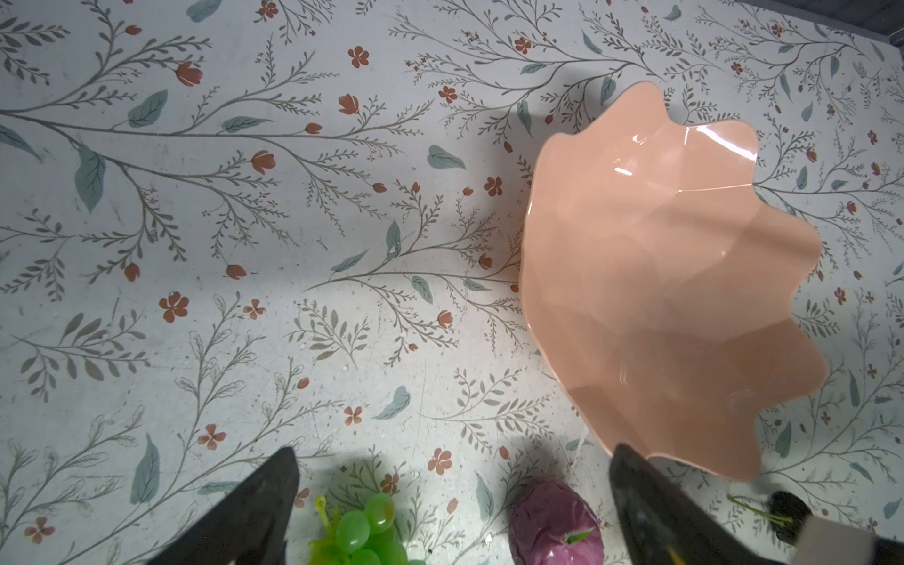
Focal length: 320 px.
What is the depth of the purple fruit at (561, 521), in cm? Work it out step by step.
True size ~ 5.5 cm
Opposite edges: (509, 521), (597, 521)
Apparent size = 597 - 509 = 88 px
Depth = focal length * true size / apparent size = 320 * 5.5 / 88 = 20.0 cm
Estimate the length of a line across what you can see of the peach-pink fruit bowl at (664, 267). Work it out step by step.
True size ~ 23.1 cm
Opposite edges: (580, 132), (755, 417)
Apparent size = sqrt((755 - 580)**2 + (417 - 132)**2) = 334 px
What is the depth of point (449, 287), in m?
0.242
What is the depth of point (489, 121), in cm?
26.9
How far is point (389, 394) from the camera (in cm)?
22.2
